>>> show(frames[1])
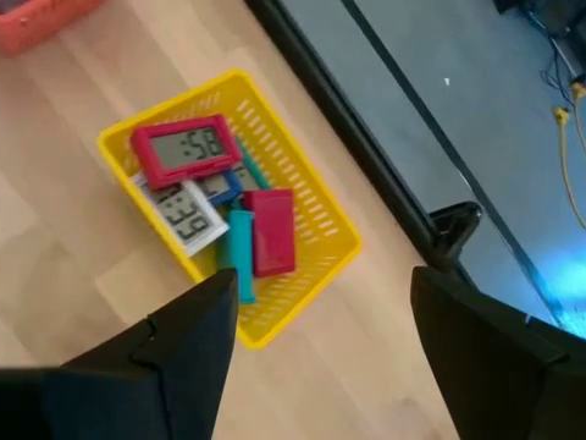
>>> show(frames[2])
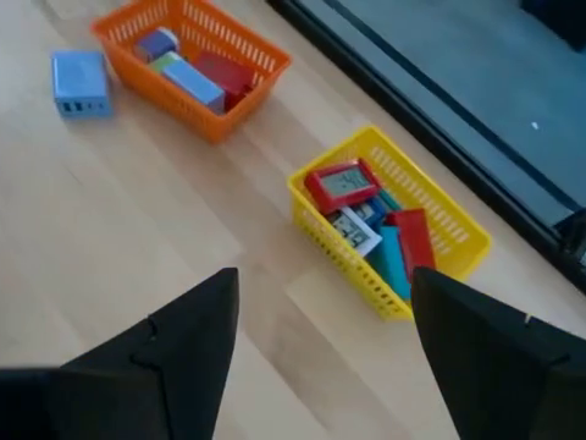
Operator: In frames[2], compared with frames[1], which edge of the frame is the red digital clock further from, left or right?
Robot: Left
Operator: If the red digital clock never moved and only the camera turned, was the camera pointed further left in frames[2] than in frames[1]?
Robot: Yes
